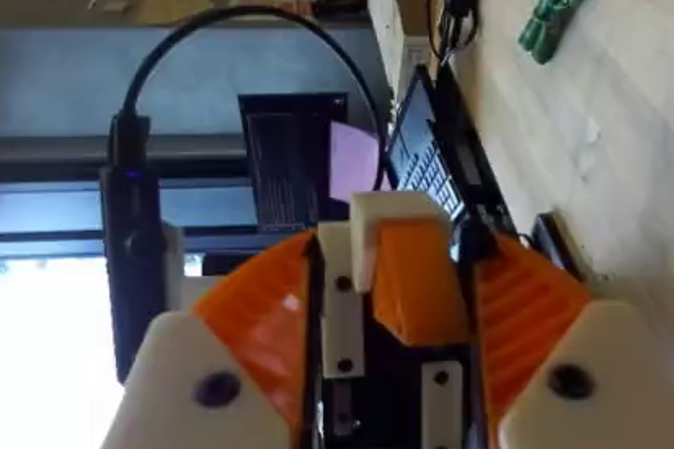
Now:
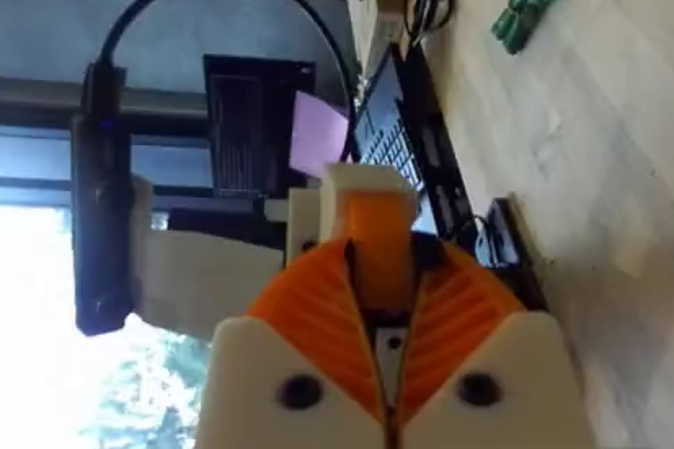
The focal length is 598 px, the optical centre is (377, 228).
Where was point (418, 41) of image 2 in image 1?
[446, 61]
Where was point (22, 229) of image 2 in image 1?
[80, 279]
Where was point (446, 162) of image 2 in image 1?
[485, 180]
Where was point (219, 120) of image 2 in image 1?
[258, 157]
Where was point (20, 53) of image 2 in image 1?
[68, 111]
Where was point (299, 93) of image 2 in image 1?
[333, 124]
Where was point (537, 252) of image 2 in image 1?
[588, 267]
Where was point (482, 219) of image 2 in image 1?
[527, 237]
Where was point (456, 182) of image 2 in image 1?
[496, 199]
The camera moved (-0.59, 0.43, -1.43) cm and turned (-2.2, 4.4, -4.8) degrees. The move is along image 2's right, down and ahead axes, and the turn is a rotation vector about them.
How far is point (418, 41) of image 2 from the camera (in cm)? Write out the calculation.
Same point in image 1: (446, 61)
Lens distortion: small
Corrected for the turn = (446, 61) rotated by (2.2, -4.4, 4.8) degrees = (415, 42)
Shift in x = 415 - 418 = -3 px, too small to triangulate
Depth by eye ~ 87.2 cm
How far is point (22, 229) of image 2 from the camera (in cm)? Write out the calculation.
Same point in image 1: (80, 279)
Lens distortion: small
Corrected for the turn = (80, 279) rotated by (2.2, -4.4, 4.8) degrees = (19, 230)
Shift in x = 19 - 22 = -3 px, too small to triangulate
Depth by eye ~ 311.3 cm
